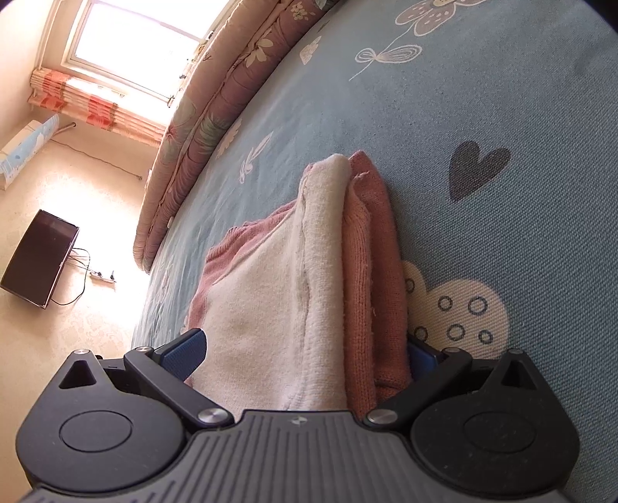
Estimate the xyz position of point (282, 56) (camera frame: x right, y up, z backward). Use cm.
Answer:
(-5.1, 61.4, -67.9)

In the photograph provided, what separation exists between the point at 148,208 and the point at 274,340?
1325 mm

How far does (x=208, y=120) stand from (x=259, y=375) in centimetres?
94.9

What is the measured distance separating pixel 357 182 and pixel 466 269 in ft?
0.268

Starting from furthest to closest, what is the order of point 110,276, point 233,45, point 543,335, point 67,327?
point 110,276, point 67,327, point 233,45, point 543,335

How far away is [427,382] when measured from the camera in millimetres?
69

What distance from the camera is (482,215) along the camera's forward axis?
116mm

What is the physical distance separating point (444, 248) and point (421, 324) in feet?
0.128

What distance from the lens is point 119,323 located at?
1.746m

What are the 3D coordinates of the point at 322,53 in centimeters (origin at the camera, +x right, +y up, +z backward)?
(3.9, 36.6, -39.7)

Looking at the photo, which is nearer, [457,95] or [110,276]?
[457,95]

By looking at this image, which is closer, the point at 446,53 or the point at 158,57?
the point at 446,53

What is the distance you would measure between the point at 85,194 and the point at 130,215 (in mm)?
500

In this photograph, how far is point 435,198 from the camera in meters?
0.143

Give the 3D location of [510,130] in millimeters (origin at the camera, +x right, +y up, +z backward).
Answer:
(110, 70, -107)

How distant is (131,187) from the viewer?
2.355 m

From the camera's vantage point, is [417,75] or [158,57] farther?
[158,57]

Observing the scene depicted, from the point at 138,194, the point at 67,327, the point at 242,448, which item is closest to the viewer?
the point at 242,448

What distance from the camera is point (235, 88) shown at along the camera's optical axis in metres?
0.774

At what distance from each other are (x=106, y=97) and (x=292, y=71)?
2478mm

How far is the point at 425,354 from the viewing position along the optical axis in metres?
0.095

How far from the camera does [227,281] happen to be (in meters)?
0.247

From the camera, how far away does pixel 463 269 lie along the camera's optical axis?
11.9cm
